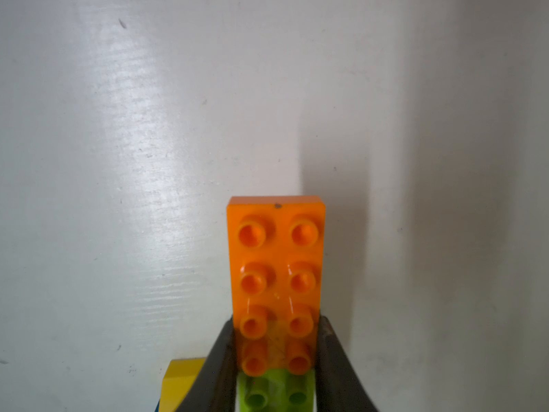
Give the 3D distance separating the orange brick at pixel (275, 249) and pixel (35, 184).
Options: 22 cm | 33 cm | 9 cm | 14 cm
14 cm

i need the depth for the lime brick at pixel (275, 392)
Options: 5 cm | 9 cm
9 cm

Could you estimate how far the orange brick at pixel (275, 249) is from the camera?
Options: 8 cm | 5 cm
8 cm

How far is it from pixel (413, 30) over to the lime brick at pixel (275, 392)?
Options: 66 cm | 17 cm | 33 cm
17 cm

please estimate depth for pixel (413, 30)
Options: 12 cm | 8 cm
12 cm

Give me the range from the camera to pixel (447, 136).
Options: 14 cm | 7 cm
14 cm

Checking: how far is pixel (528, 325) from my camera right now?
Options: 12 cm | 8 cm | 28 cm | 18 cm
18 cm

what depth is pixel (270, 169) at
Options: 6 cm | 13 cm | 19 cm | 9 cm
13 cm

